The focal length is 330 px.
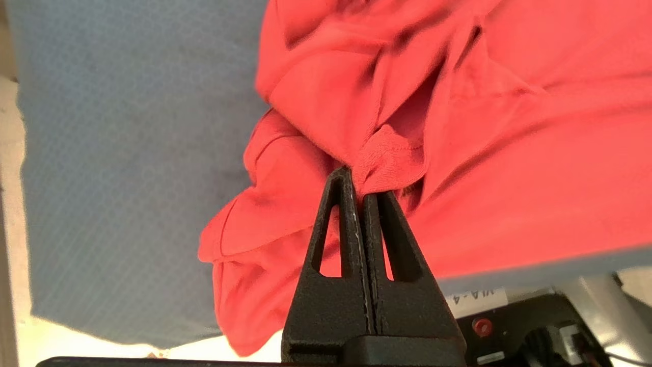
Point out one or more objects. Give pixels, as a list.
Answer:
- red fabric (393, 158)

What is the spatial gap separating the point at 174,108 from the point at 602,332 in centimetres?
63.5

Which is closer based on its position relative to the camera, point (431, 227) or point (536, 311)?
point (431, 227)

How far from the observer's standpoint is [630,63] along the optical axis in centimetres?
18.1

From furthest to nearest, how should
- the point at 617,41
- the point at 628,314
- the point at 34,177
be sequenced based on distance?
the point at 628,314 → the point at 34,177 → the point at 617,41

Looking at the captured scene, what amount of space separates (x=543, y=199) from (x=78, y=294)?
1.047 ft

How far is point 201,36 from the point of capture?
0.724ft

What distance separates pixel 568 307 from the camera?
0.502 meters

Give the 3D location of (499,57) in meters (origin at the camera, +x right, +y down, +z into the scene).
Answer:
(0.097, -0.072, 0.184)

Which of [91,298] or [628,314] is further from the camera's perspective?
[628,314]

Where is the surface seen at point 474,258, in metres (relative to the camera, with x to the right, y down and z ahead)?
(0.087, 0.041, 0.193)

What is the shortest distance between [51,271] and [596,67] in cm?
38.1

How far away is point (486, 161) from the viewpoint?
182mm

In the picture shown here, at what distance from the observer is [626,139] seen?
0.599 ft

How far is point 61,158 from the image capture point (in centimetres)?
23.1

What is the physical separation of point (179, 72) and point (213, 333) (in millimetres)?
196

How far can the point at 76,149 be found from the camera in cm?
22.8

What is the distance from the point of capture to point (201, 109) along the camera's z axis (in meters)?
0.217
